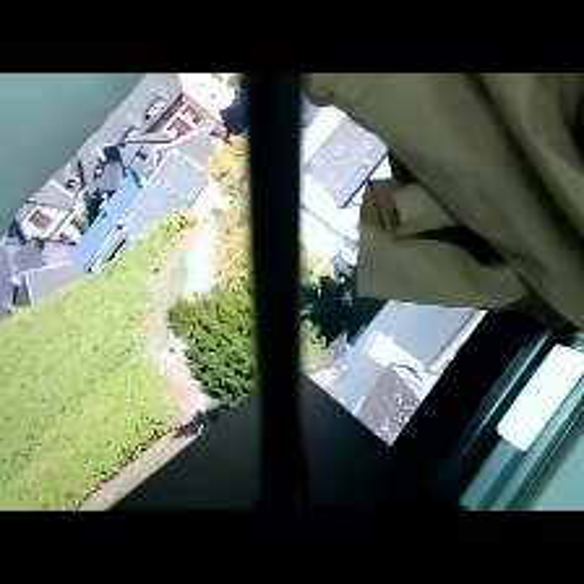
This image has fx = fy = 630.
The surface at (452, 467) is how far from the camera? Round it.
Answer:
43 cm.
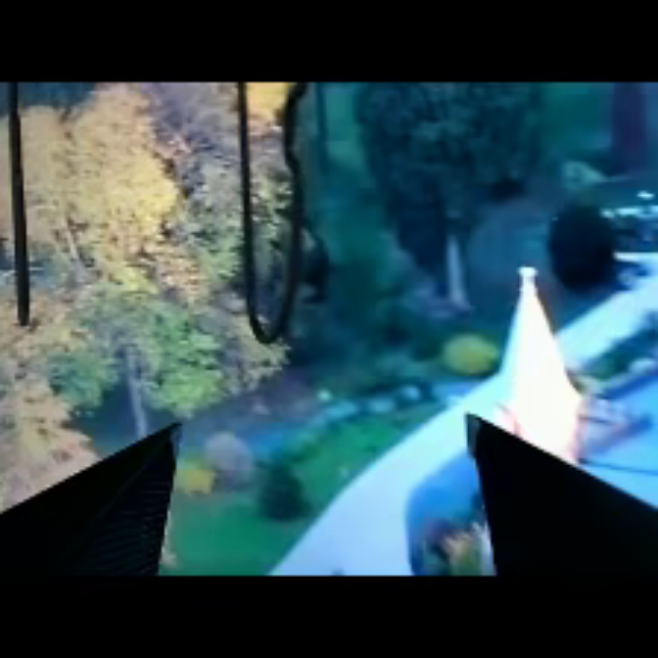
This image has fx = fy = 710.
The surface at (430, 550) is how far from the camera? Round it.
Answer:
30 cm.
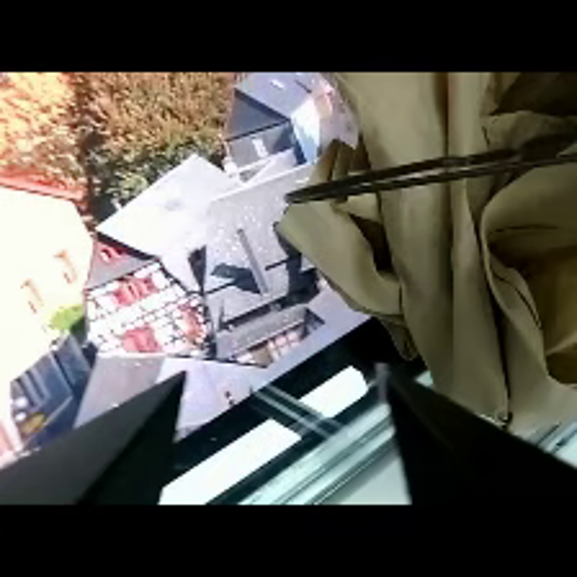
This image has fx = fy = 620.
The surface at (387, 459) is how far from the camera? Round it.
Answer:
44 cm.
